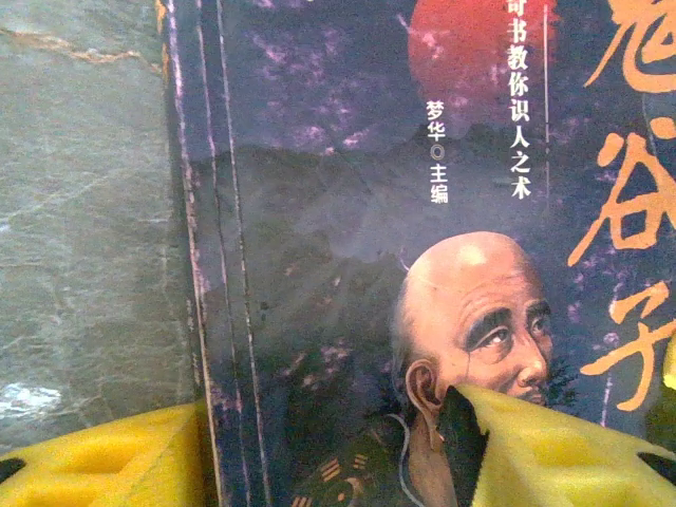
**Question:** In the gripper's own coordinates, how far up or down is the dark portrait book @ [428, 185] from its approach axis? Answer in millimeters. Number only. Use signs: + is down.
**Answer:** -45

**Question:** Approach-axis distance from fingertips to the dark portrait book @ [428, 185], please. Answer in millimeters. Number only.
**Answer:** 22

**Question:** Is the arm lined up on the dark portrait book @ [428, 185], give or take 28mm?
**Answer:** no

